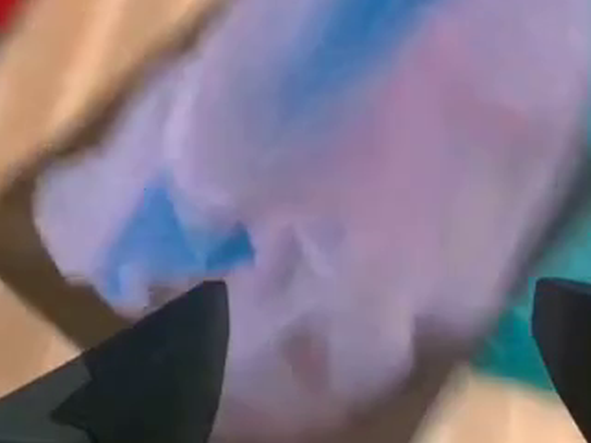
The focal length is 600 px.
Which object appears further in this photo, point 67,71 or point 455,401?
point 67,71

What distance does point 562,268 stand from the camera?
46.2 centimetres

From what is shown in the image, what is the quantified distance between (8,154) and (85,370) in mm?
473

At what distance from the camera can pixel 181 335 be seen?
86 millimetres

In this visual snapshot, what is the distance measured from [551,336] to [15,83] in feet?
1.71

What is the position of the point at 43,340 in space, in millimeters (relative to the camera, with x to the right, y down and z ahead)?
(-184, 87, 449)

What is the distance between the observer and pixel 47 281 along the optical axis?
223 mm

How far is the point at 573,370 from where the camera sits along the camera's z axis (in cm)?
8.8

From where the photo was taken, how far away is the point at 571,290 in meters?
0.09

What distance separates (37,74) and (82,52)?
42 mm

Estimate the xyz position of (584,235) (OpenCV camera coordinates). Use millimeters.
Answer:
(234, 11, 471)

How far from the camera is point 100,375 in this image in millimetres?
73

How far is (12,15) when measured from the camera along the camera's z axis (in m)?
0.53

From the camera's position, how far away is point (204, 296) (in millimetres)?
99

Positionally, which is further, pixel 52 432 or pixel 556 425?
pixel 556 425

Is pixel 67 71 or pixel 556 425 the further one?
pixel 67 71

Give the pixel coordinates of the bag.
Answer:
(340, 179)

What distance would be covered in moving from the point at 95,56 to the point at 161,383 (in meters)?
0.50
